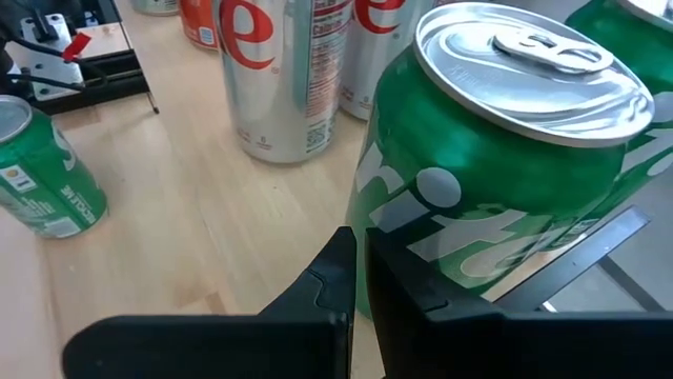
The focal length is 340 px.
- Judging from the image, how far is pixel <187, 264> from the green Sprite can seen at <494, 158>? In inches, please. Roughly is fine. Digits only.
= 12
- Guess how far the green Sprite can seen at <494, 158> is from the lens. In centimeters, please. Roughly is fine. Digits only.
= 7
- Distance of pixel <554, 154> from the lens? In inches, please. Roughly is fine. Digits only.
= 3
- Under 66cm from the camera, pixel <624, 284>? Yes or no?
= No
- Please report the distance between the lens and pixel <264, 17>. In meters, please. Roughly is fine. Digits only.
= 0.14
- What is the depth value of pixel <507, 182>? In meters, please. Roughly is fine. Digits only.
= 0.07
